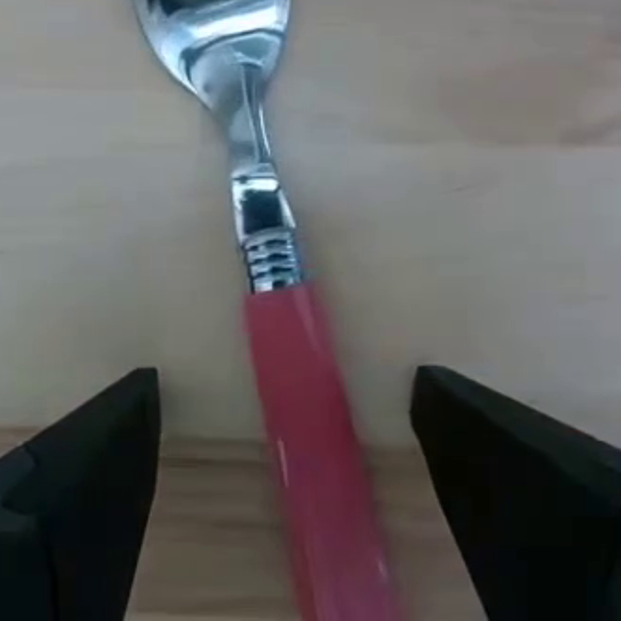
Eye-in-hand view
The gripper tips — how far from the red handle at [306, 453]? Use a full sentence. The straight-line distance between the gripper tips and the red handle at [306, 453] is 1.1 cm.
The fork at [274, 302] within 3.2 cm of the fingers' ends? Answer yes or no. yes
